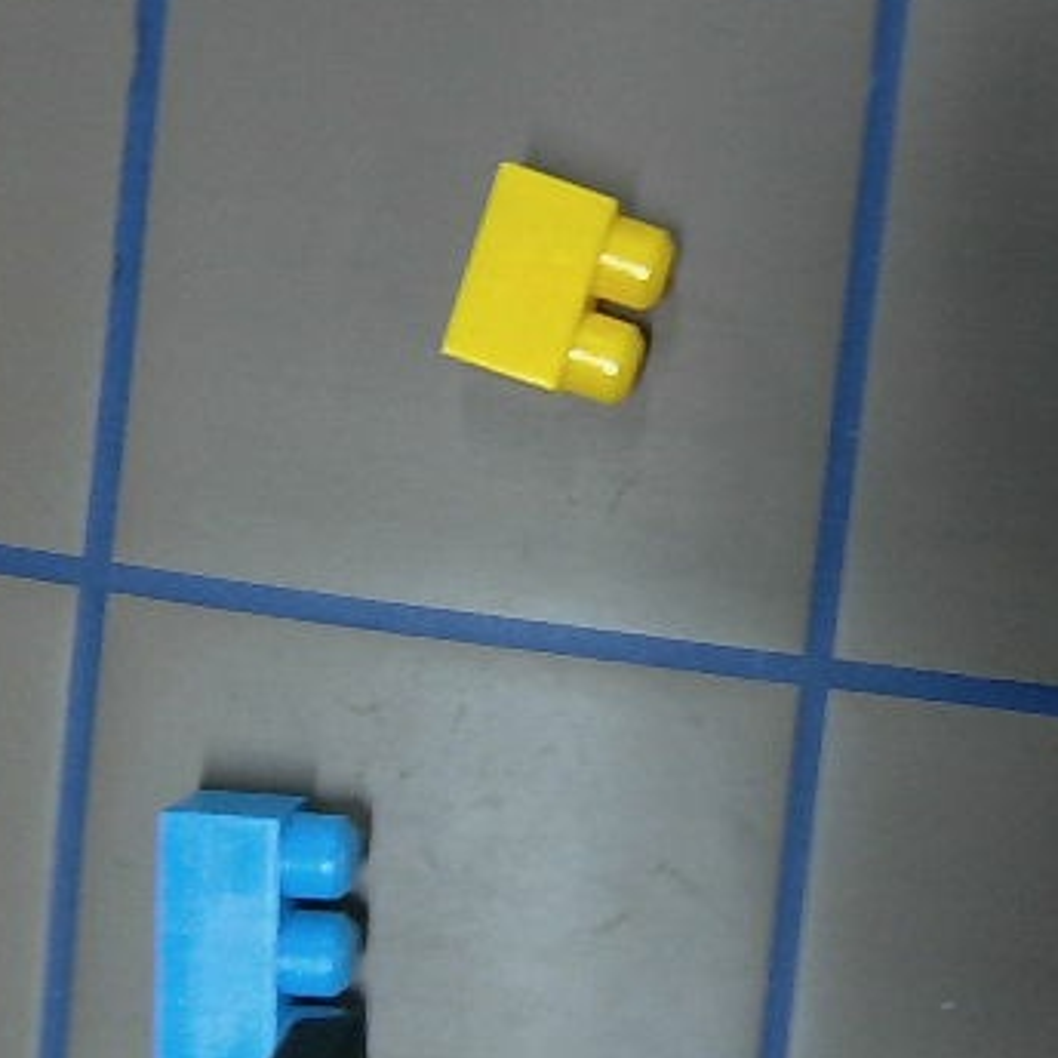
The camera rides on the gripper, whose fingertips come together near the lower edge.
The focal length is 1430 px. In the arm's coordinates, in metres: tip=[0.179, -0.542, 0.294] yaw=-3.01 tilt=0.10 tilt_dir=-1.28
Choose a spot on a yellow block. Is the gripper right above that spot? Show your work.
Yellow block: at (555, 256)
Spot straight below the gripper: (764, 680)
Offset right in the image ~ -0.063 m
Offset up in the image ~ 0.135 m
Image right, in the arm's axes = (cos(yaw), sin(yaw)) = (cos(-3.01), sin(-3.01)) = (-0.991, -0.131)
Image up, in the arm's axes = (-sin(yaw), cos(yaw)) = (0.131, -0.991)
Move = offset right * image right + offset up * image up = -0.063 * (-0.991, -0.131) + 0.135 * (0.131, -0.991) = (0.080, -0.126) m
Target = tip + move = (0.179, -0.542) + (0.080, -0.126) = (0.259, -0.668) m
Length of the move = sqrt(0.080**2 + (-0.126)**2) = 0.149 m
Lined up (within 0.02 m)? 0.149 >= 0.02, so no
